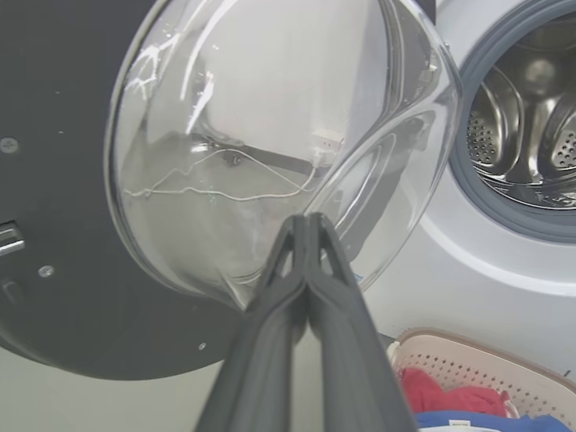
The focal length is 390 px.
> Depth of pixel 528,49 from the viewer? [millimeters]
Approximately 711 millimeters.
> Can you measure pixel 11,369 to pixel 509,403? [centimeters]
approx 78.5 centimeters
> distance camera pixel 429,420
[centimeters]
51.4 centimeters.
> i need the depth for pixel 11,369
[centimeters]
I'd estimate 68.2 centimeters.
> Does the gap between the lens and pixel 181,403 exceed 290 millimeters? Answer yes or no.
Yes.
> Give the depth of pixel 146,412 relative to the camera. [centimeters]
I'd estimate 62.7 centimeters.
